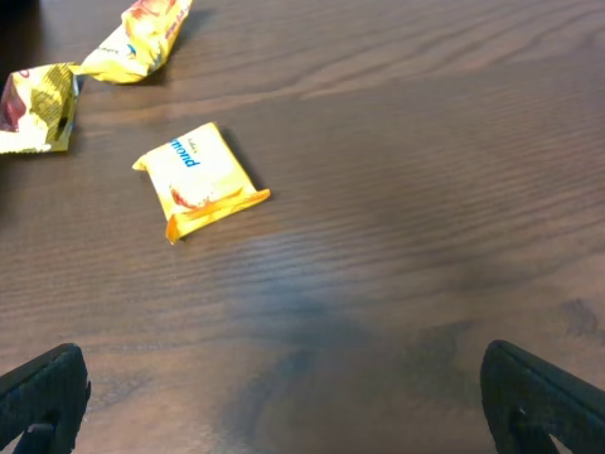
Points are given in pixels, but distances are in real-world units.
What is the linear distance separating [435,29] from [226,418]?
1.053 ft

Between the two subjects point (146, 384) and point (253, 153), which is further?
point (253, 153)

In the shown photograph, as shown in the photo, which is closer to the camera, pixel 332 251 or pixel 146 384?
pixel 146 384

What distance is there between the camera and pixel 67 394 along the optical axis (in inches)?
3.33

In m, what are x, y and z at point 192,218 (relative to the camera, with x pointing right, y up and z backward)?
(-0.061, 0.005, -0.222)

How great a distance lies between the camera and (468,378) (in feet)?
0.615

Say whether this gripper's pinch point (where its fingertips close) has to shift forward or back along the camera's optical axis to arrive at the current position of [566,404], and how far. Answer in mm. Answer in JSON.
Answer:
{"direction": "back", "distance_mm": 24}

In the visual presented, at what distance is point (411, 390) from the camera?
186 millimetres

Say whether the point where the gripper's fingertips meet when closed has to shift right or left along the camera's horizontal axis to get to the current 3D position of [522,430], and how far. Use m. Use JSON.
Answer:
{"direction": "right", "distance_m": 0.050}

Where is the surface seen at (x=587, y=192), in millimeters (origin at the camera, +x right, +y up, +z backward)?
(161, 20, -240)

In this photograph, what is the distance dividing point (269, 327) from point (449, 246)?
0.105 metres

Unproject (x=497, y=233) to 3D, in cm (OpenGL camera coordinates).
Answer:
(10.5, -0.4, -22.8)

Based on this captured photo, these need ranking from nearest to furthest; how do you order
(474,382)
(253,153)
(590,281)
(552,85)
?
1. (474,382)
2. (590,281)
3. (253,153)
4. (552,85)

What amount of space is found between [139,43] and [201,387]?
0.828 ft

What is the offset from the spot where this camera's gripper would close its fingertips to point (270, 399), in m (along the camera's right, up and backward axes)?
(-0.009, -0.044, -0.091)

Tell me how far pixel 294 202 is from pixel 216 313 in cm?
8.0

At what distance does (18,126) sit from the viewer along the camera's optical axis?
0.248m

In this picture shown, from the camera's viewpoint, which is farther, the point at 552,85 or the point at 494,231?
the point at 552,85

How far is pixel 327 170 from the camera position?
0.846 ft

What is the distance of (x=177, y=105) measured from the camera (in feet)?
0.982

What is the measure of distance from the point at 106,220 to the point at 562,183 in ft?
0.891

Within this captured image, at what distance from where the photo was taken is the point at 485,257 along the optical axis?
220 millimetres

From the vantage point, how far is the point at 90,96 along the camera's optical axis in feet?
1.018

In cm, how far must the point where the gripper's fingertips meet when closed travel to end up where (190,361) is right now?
11.6

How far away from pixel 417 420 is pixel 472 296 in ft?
0.218

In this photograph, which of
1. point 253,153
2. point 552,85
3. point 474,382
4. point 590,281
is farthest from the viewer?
point 552,85

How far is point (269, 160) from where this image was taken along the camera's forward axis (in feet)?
0.867
